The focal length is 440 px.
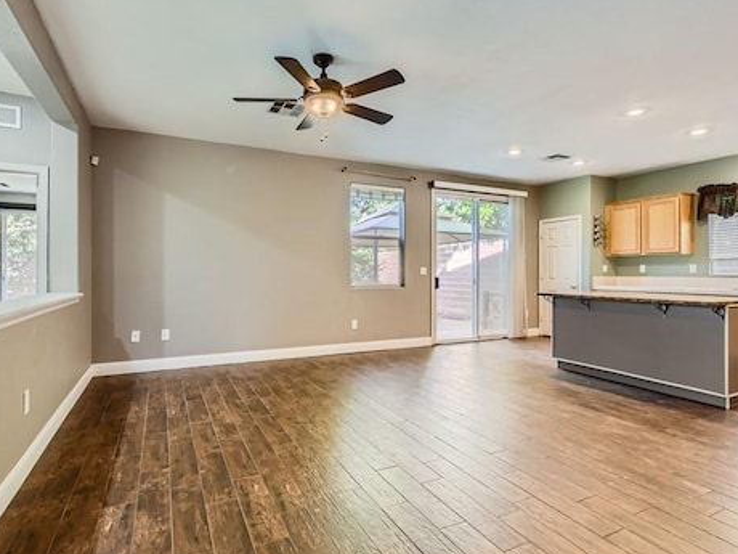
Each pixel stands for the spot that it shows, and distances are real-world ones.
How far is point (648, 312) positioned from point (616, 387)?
2.59ft

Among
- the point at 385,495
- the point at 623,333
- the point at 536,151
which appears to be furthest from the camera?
the point at 536,151

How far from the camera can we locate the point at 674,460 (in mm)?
2595

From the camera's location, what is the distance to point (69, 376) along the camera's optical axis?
140 inches

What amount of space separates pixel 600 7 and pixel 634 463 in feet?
8.60

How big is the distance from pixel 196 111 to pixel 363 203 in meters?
2.57

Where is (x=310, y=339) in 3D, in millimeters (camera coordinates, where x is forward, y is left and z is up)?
(5668, 757, -805)

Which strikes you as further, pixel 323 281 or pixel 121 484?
pixel 323 281

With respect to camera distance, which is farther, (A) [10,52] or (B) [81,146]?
(B) [81,146]

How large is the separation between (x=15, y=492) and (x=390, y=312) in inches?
181

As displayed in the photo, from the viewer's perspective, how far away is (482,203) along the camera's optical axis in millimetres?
7157

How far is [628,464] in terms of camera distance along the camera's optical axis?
2.54m

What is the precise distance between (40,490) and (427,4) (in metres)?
3.31

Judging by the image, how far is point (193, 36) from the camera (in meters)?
2.82

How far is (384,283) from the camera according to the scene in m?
6.27

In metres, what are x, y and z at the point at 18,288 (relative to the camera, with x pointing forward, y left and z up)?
(6.64, 5.33, -0.17)

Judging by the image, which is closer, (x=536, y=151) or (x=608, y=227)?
(x=536, y=151)

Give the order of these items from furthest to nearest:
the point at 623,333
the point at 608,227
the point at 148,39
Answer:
the point at 608,227
the point at 623,333
the point at 148,39

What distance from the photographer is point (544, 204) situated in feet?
24.6

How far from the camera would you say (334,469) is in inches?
98.2

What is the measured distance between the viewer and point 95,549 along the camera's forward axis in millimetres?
1775

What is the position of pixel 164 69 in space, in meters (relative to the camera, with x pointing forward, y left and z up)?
(3.28, 1.54, 1.56)

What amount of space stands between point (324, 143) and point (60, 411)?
3.65 meters
